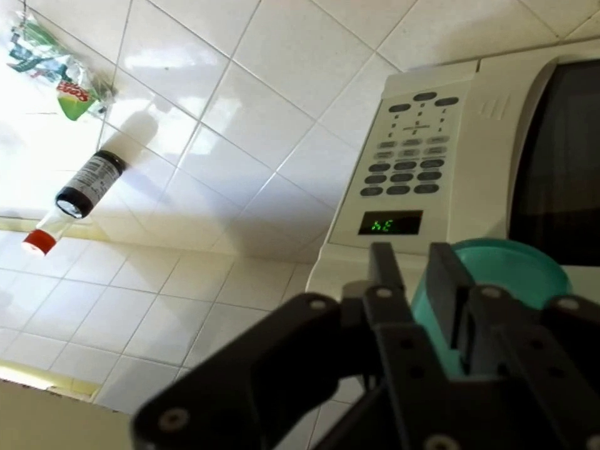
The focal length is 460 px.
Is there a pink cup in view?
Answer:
No.
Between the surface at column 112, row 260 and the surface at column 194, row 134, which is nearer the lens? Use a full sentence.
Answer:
Of the surface at column 194, row 134 and the surface at column 112, row 260, the shallower in depth is the surface at column 194, row 134.
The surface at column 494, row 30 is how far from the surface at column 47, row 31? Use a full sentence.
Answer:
A straight line from the surface at column 47, row 31 to the surface at column 494, row 30 would be 19.0 inches long.
